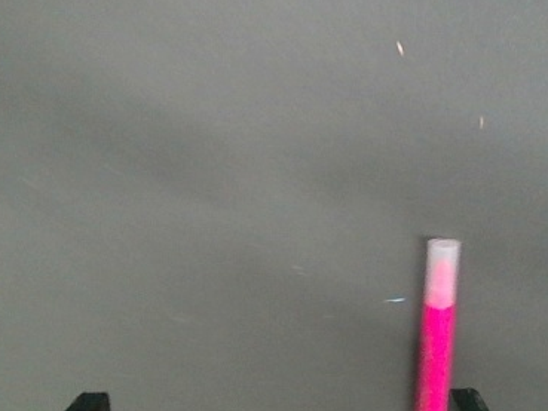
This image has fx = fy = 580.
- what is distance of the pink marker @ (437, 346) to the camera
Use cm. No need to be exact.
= 31
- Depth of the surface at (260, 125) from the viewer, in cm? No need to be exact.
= 30
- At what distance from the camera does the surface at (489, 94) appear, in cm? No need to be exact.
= 27
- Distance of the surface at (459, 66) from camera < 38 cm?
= Yes.
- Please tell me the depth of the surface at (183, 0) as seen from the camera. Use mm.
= 286
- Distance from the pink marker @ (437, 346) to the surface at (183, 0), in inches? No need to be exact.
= 9
